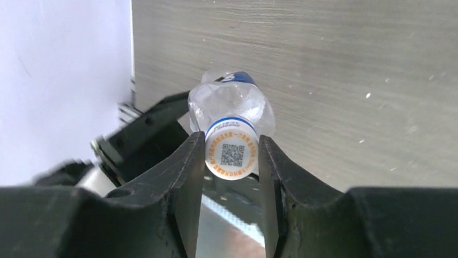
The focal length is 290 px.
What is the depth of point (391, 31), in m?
0.33
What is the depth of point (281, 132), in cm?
46.4
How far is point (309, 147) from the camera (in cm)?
43.5
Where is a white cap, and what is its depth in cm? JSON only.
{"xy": [232, 141], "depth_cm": 14.3}
